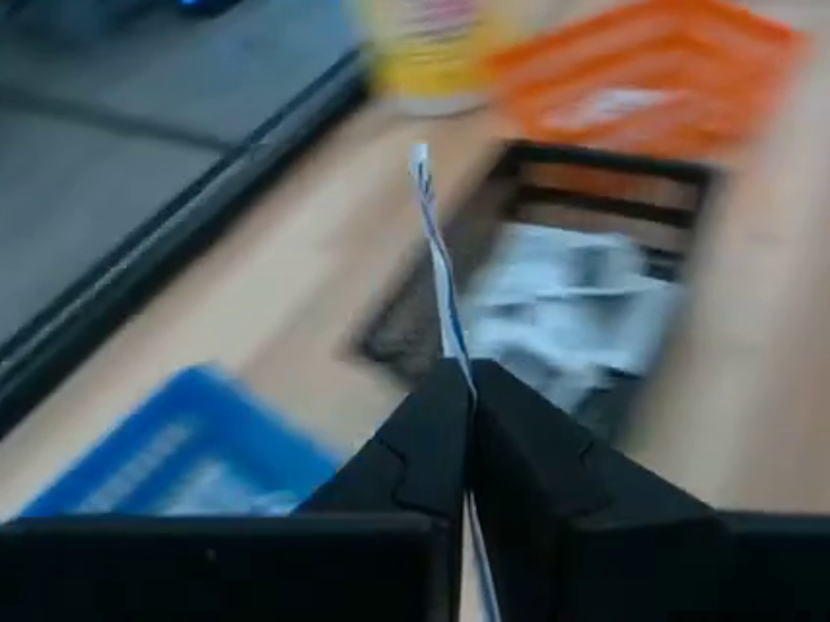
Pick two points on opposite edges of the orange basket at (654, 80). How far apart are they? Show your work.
Actual size: about 16.4 cm
Edge pixels: (499, 54), (783, 84)
Size in the image = sqrt((783 - 499)^2 + (84 - 54)^2) = 286 px
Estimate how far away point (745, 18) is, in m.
0.37
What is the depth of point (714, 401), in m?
0.26
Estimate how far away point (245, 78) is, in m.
2.68
